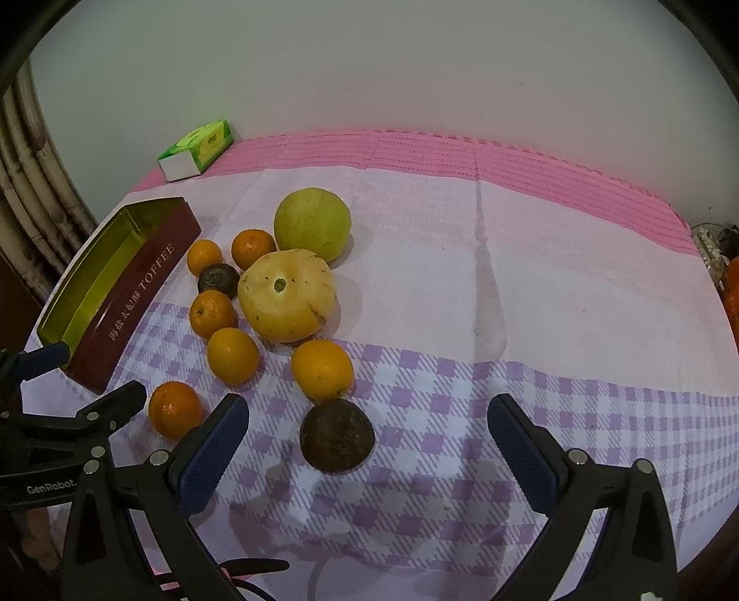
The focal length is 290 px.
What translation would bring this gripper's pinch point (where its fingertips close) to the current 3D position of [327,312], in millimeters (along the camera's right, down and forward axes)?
(-27, -37, 52)

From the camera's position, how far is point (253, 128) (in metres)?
0.436

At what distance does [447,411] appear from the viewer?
16.6cm

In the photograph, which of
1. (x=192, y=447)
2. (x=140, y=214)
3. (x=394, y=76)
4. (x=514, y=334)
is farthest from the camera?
(x=394, y=76)

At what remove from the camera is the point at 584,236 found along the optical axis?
0.824 feet

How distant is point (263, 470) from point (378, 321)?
130 millimetres

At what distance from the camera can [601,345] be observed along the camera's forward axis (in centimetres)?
17.8

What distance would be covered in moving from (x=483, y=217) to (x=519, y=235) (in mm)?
42

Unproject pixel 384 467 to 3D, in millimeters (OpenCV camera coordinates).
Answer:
(10, 90, 149)

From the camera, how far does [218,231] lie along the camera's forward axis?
284mm

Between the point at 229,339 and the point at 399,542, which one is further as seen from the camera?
the point at 229,339

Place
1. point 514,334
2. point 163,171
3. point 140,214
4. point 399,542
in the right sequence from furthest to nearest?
point 163,171, point 140,214, point 514,334, point 399,542

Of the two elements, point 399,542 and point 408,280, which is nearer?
point 399,542

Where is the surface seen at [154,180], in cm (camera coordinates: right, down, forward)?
(-46.2, -28.9, 43.6)

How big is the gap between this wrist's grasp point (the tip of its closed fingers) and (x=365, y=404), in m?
0.048

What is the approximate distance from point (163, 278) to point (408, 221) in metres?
0.267

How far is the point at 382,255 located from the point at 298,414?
14.7 centimetres

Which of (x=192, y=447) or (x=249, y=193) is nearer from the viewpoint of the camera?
(x=192, y=447)

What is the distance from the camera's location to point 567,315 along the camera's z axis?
0.643 feet

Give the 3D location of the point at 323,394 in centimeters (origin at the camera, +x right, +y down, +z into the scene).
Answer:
(-2.6, 4.6, 15.8)

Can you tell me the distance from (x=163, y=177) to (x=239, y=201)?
320 millimetres

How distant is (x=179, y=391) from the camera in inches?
6.08

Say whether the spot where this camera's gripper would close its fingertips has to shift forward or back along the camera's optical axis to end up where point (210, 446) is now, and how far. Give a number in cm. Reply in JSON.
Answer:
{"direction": "back", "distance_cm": 5.8}

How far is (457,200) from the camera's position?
285 millimetres

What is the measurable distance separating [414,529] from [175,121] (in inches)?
30.05

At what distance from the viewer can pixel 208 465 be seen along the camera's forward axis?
0.226 feet

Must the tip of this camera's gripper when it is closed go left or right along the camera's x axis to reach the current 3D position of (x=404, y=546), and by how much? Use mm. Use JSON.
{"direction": "right", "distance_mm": 20}
